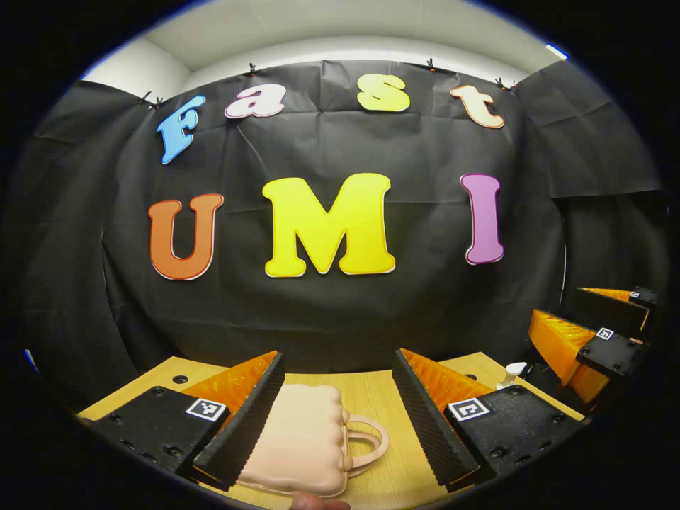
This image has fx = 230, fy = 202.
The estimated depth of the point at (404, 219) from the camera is 550mm.
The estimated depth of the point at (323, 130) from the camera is 565mm.
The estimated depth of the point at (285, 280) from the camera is 539mm.
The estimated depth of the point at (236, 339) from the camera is 542mm.
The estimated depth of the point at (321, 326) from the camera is 539mm.
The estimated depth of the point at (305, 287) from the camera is 537mm.
